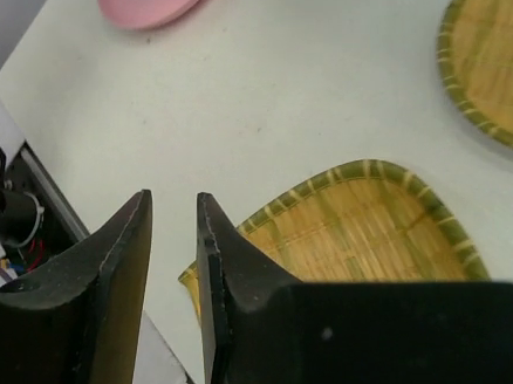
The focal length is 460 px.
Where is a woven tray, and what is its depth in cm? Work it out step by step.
Location: (364, 221)
Edges: (246, 220), (456, 220)
Size in pixels = 456 - 246 = 210 px
Real size ≈ 14.5 cm
Distance from the camera = focal length · real size / size in pixels = 460 · 14.5 / 210 = 31.8 cm
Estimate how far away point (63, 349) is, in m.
0.065
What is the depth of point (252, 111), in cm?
43.2
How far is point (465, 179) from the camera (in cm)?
31.7
